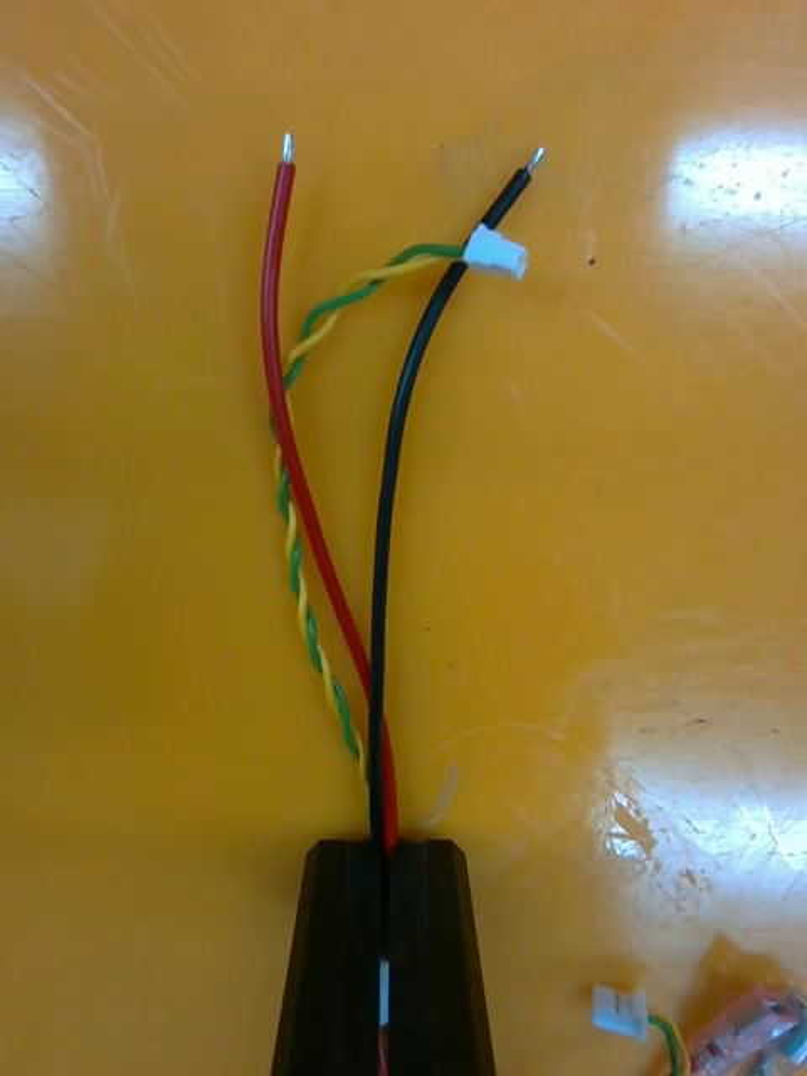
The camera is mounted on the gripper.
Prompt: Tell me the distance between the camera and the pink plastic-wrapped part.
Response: approx. 11.1 cm

